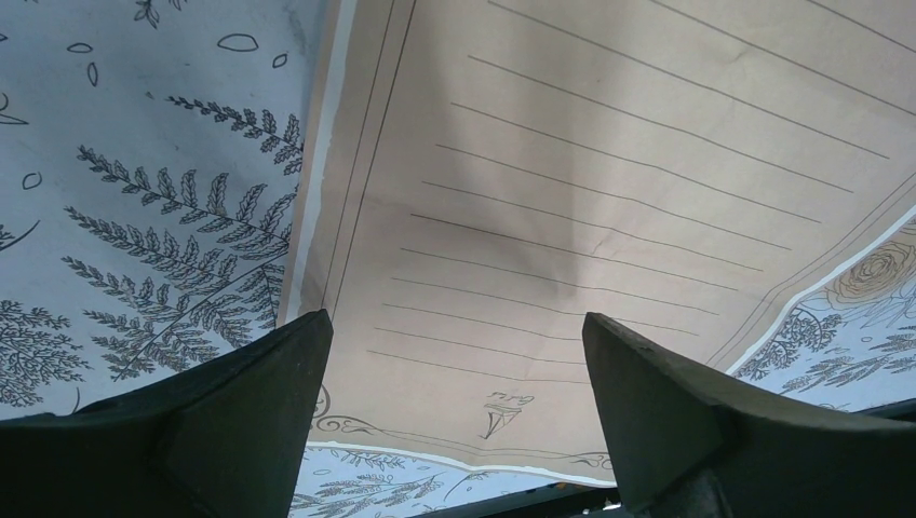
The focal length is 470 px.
Q: How far forward is the paper at (631, 159), measured from the fingertips along where the gripper points?
A: 28 mm
Q: Estimate the left/right move needed to align the gripper with the paper at (631, 159).
A: 52 mm to the right
